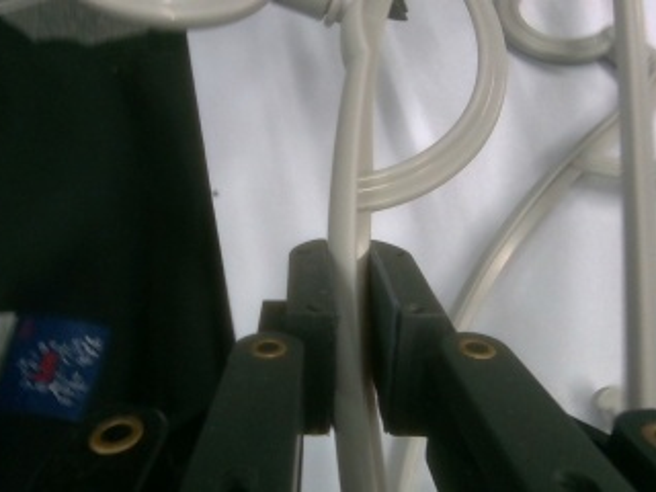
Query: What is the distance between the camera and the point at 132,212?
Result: approximately 239 millimetres
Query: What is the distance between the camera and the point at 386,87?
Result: approximately 218 millimetres
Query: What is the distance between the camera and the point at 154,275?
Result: approximately 231 millimetres
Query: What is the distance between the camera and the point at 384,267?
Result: approximately 93 millimetres
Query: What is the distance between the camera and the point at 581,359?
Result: approximately 173 millimetres
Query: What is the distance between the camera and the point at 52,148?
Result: approximately 230 millimetres
